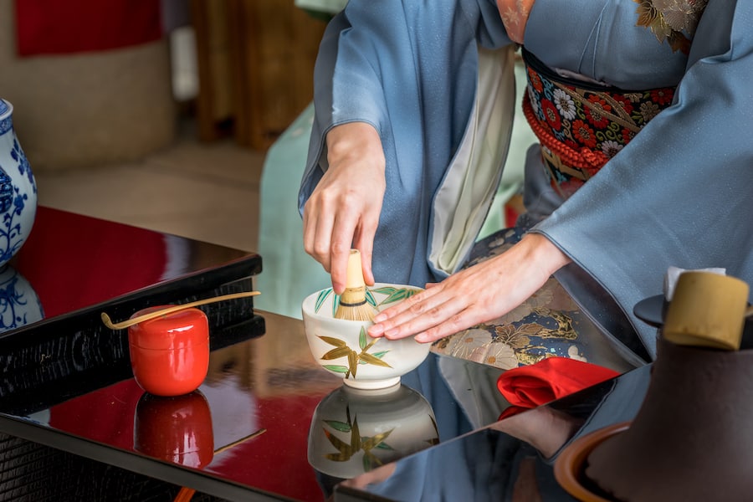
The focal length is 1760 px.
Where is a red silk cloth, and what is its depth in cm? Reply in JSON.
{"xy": [548, 381], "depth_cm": 176.4}
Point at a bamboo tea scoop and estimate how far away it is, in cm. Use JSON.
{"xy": [173, 309], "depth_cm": 186.7}
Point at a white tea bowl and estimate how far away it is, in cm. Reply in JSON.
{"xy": [356, 343], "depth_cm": 177.0}
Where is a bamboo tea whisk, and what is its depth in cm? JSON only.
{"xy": [355, 293], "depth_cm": 179.6}
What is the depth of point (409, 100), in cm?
227.8
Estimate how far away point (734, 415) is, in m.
1.428
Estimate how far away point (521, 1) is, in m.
2.155
